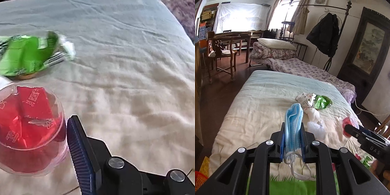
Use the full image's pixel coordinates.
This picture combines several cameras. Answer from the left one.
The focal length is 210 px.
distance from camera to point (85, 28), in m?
0.305 meters

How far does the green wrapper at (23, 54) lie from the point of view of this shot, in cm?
21.9 centimeters

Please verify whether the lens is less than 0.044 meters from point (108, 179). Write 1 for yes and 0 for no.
0

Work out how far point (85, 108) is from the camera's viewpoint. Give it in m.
0.210 meters

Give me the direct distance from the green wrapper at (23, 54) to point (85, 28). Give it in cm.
12.1 centimeters

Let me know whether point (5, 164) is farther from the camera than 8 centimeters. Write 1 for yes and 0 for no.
1

